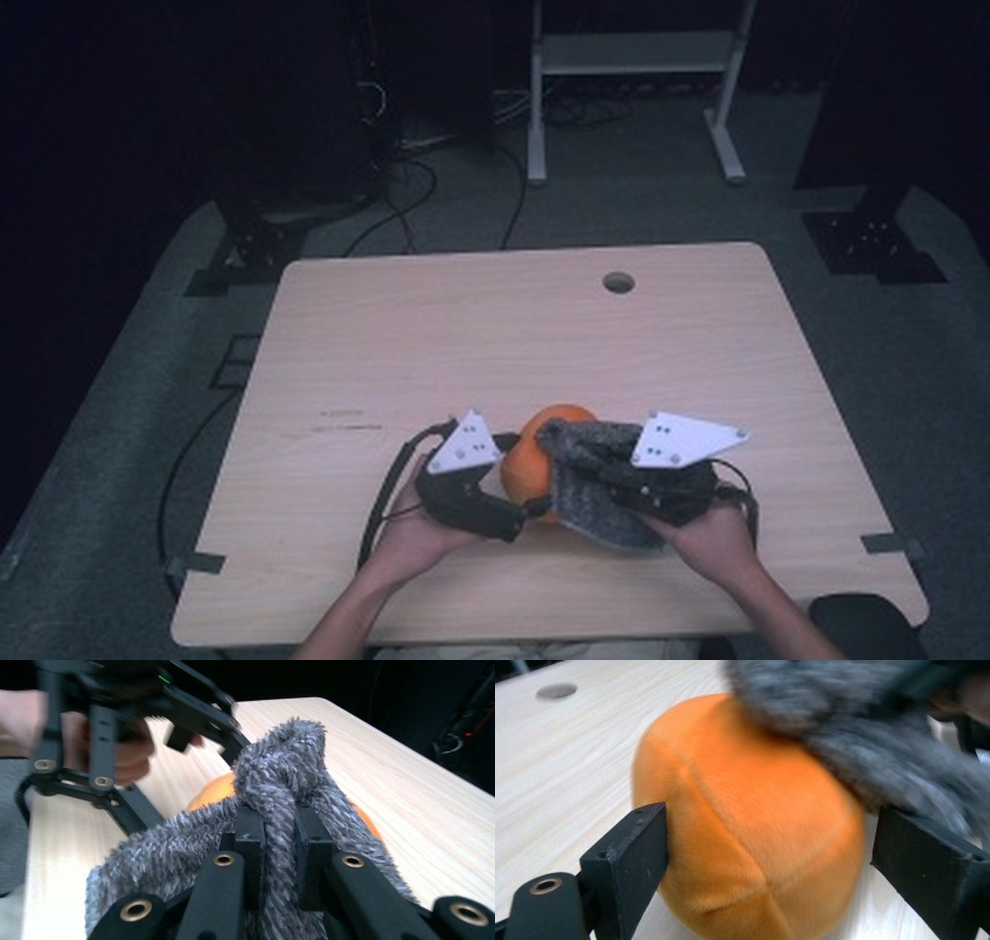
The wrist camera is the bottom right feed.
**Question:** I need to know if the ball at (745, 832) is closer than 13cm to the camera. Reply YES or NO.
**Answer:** YES

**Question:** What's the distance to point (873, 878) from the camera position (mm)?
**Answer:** Approximately 196mm

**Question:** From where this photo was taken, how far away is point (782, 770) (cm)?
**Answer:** Approximately 10.2cm

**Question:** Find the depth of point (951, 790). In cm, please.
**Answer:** Approximately 9.9cm

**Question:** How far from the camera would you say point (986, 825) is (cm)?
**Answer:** Approximately 10.0cm

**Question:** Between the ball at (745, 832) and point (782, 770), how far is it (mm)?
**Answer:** Approximately 28mm

